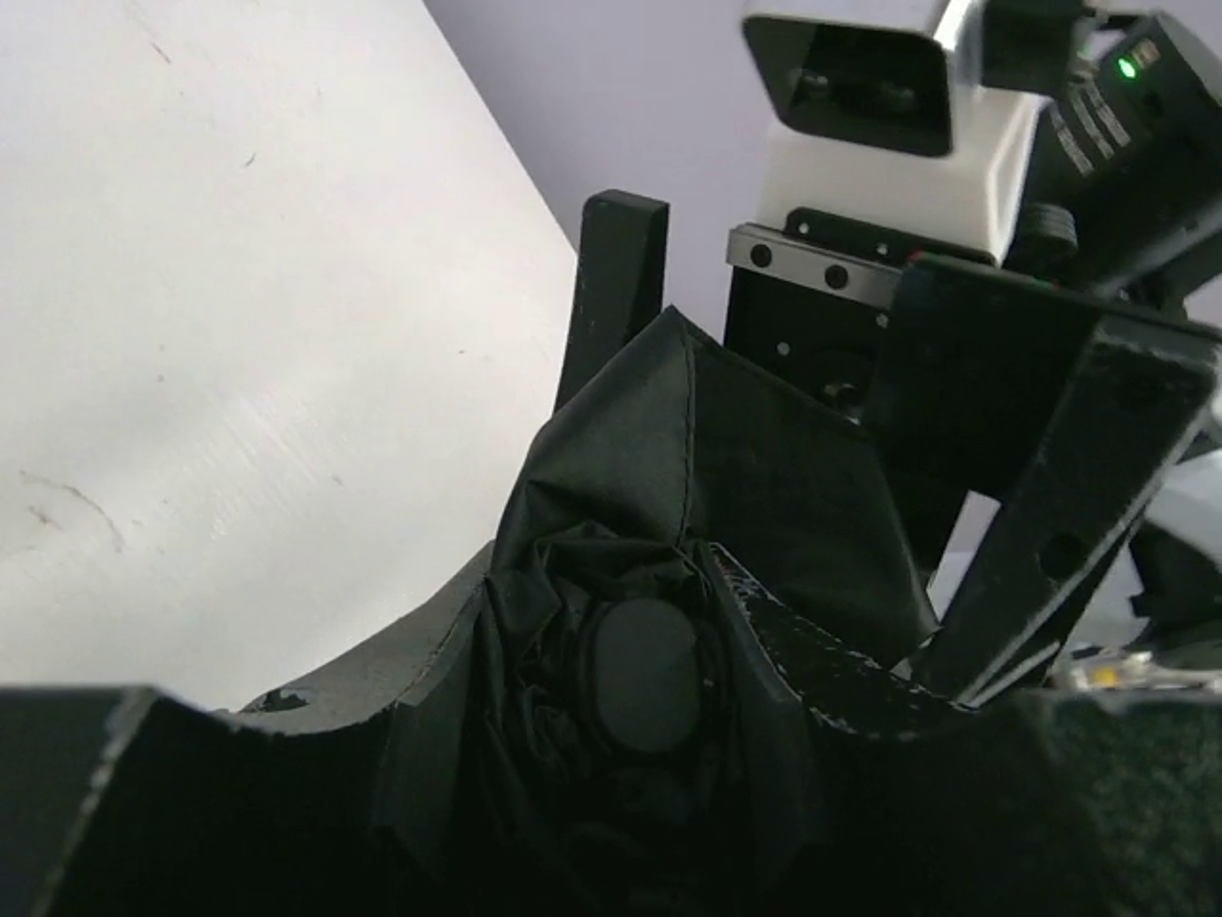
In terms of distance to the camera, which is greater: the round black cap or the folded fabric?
The folded fabric
